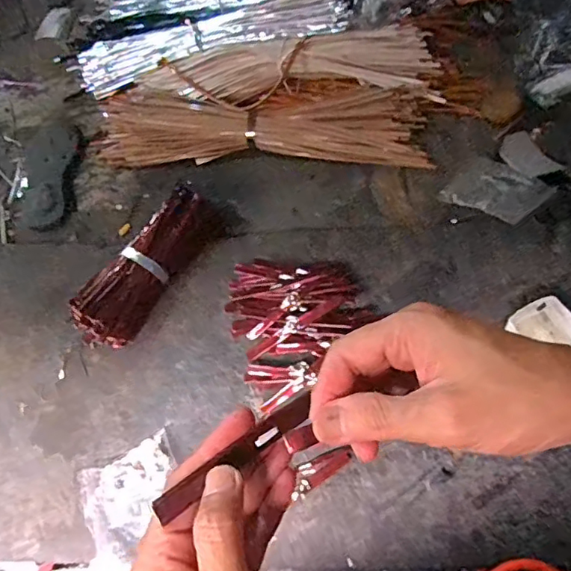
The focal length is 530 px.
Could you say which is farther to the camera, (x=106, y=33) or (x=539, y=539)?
(x=106, y=33)

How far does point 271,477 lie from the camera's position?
0.28m

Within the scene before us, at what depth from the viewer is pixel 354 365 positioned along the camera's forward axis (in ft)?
0.89

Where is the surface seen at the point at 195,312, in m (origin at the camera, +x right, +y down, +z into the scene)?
(-0.126, 0.037, 0.747)

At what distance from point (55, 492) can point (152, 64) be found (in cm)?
70.6

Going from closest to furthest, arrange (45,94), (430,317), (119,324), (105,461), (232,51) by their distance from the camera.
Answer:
(430,317), (105,461), (119,324), (232,51), (45,94)

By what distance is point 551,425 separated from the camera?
234mm

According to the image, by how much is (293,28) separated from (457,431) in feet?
2.64

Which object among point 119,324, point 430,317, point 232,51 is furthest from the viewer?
point 232,51

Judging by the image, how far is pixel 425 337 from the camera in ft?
0.84

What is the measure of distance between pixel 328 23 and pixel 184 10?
328 millimetres

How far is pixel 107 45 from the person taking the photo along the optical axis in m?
1.01

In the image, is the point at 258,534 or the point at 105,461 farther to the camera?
the point at 105,461

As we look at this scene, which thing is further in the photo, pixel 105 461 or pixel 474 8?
pixel 474 8

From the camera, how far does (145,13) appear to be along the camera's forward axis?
104.8cm

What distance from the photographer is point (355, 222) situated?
77.8 centimetres

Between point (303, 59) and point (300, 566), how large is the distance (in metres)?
0.73

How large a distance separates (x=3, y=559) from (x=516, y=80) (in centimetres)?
97.3

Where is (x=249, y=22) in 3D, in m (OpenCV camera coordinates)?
(-0.062, -0.454, 0.921)

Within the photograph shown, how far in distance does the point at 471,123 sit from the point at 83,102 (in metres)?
0.70

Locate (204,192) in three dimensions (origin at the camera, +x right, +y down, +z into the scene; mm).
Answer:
(-125, -144, 827)

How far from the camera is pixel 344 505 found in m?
0.60

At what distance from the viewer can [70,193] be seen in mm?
915
